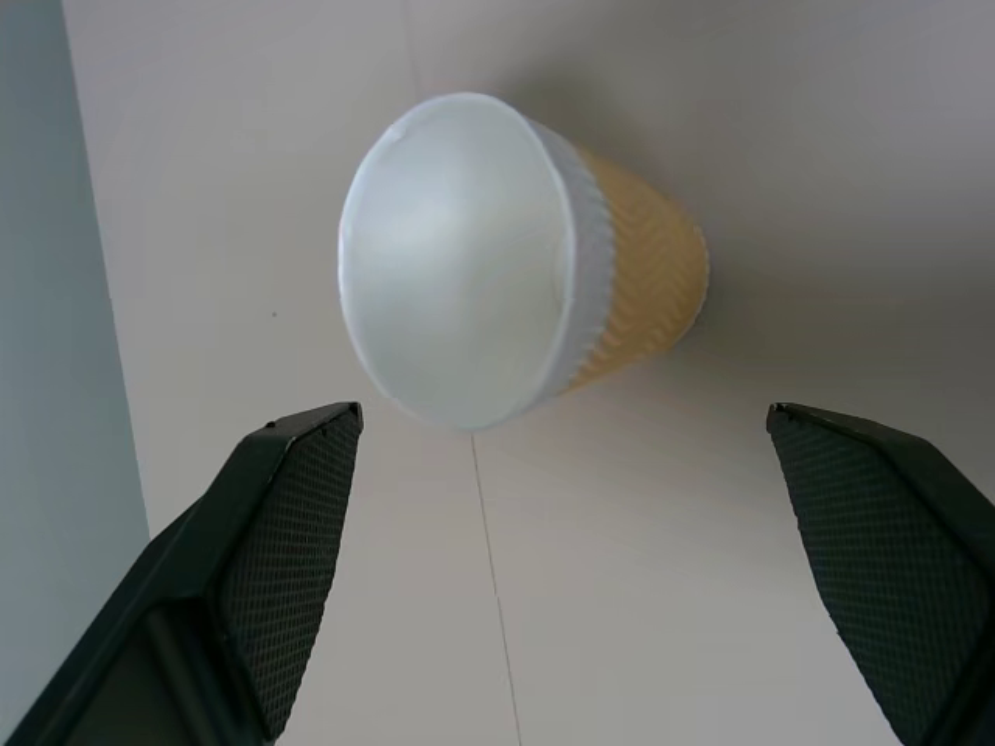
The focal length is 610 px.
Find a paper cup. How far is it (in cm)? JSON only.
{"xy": [596, 260], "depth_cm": 12.3}
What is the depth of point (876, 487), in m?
0.075
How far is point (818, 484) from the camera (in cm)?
9.0
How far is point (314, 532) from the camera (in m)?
0.081
